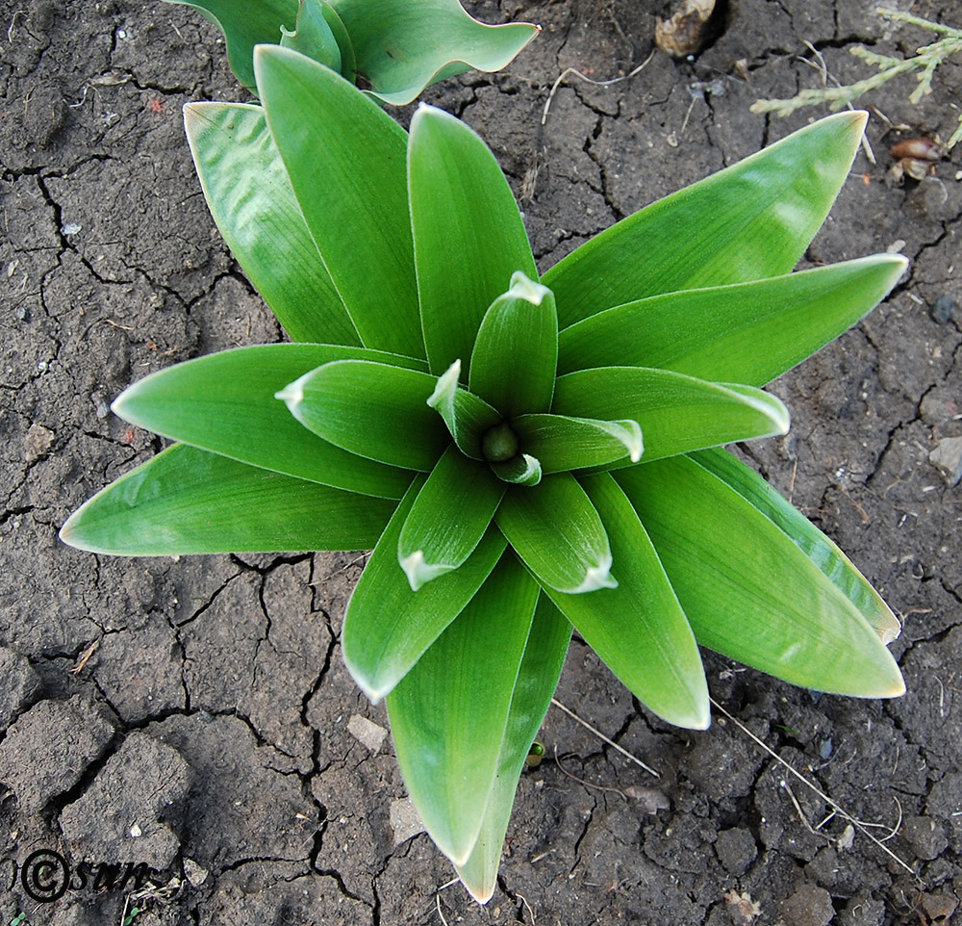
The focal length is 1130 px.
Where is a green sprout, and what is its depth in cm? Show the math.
Position in the image: (505, 426)
Endpoints: (188, 132), (903, 686)
Size in the image = √((903 − 188)² + (686 − 132)²) = 905 px
Real size ≈ 30.7 cm
Depth = focal length × real size / size in the image = 1130 × 30.7 / 905 = 38.3 cm
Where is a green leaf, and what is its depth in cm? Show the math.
Position in the image: (734, 323)
Endpoints: (558, 358), (890, 289)
Size in the image = √((890 − 558)² + (358 − 289)²) = 339 px
Real size ≈ 11.2 cm
Depth = focal length × real size / size in the image = 1130 × 11.2 / 339 = 37.3 cm
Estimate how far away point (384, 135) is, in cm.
37.7
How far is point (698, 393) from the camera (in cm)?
34.8
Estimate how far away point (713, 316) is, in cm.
37.3
